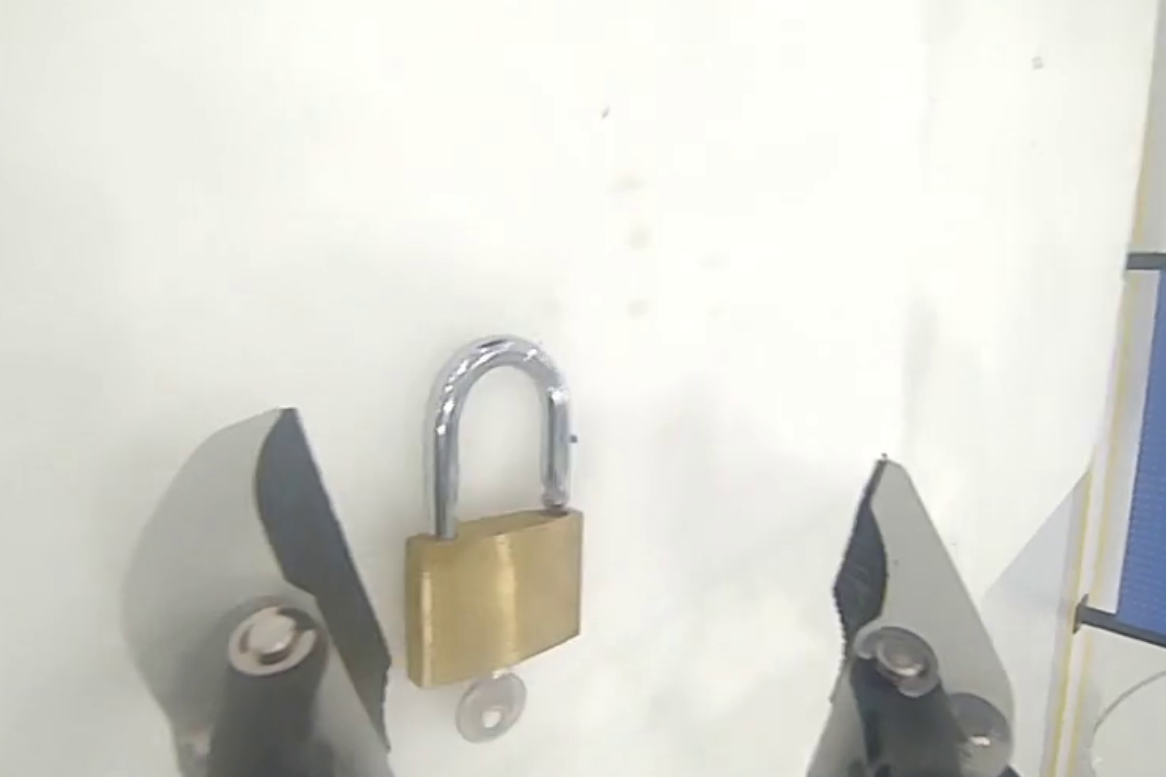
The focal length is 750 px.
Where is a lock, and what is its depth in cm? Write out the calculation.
Location: (494, 594)
Endpoints: (494, 337), (494, 675)
Apparent size = 675 - 337 = 338 px
True size ≈ 7.8 cm
Depth = focal length * true size / apparent size = 750 * 7.8 / 338 = 17.3 cm
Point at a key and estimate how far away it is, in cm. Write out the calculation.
Location: (483, 713)
Endpoints: (454, 720), (526, 698)
Apparent size = sqrt((526 - 454)^2 + (720 - 698)^2) = 75 px
True size ≈ 2.0 cm
Depth = focal length * true size / apparent size = 750 * 2.0 / 75 = 20.0 cm
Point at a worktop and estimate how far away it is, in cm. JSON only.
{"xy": [124, 35], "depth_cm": 11.0}
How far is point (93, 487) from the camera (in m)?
0.120
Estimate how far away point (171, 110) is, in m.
0.117
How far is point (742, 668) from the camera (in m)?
0.282
